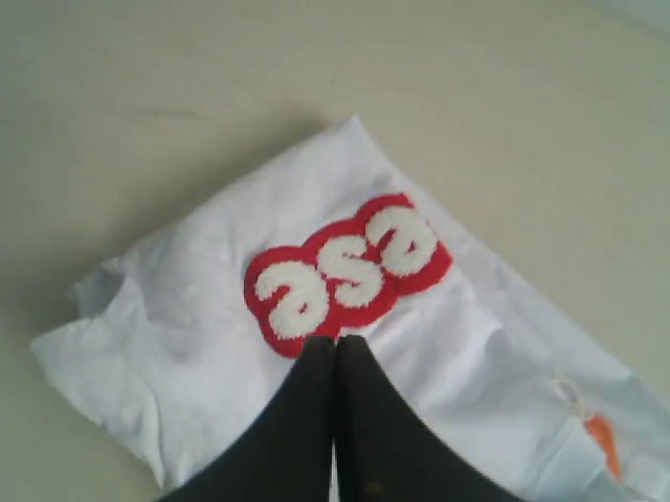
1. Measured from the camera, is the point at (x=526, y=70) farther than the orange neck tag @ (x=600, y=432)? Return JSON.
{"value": true}
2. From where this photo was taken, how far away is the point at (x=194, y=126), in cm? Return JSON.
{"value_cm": 42.8}
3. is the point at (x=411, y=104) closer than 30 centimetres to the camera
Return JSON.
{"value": false}
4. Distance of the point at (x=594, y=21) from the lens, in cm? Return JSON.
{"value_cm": 45.0}
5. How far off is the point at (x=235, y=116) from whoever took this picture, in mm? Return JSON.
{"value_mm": 429}
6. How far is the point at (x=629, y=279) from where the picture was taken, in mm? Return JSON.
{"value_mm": 324}
